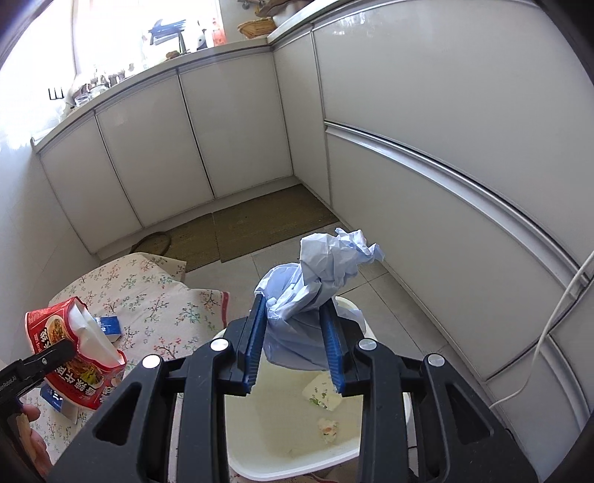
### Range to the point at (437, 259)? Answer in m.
It's about 0.386 m away.

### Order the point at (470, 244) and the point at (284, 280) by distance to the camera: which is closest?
Going with the point at (284, 280).

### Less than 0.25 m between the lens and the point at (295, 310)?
Yep

